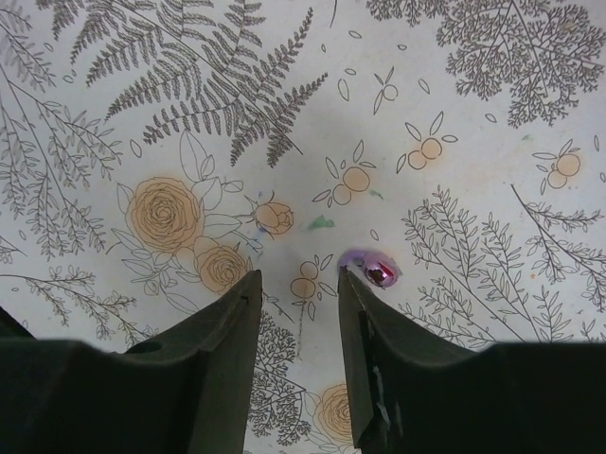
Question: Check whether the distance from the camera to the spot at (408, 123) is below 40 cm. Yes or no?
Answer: Yes

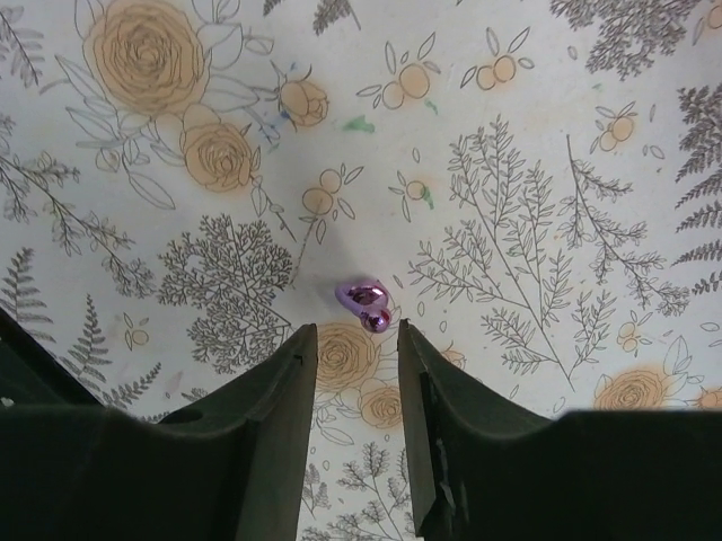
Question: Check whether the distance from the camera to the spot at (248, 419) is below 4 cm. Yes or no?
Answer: No

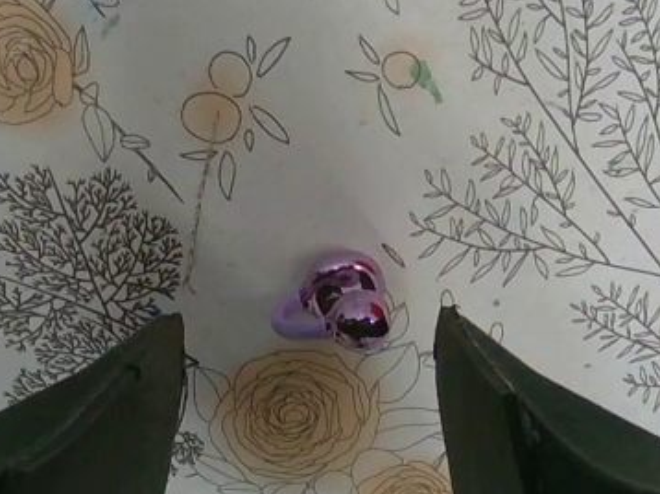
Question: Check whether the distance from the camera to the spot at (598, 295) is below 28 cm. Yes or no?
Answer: Yes

